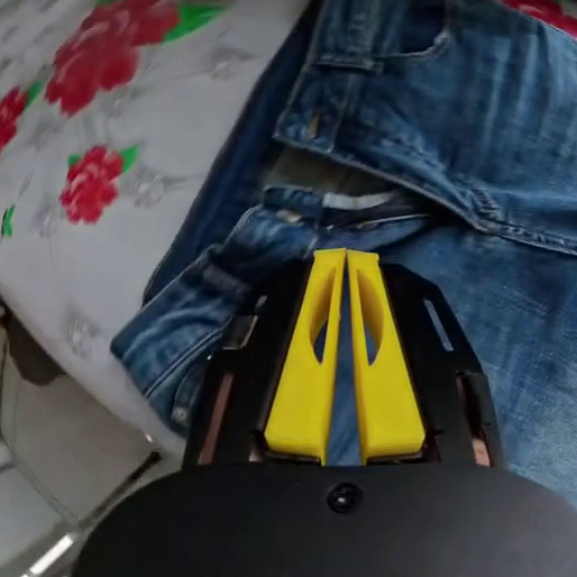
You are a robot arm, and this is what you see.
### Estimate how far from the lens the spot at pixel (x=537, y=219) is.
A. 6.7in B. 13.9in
A

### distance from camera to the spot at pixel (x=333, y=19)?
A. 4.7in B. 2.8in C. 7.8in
C

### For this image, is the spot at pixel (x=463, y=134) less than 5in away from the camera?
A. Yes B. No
B

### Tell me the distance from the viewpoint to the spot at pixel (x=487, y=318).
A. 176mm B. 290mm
A

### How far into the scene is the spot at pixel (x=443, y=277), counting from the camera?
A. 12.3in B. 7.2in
B

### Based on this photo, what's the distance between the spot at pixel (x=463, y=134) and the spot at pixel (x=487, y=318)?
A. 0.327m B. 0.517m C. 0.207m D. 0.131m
D

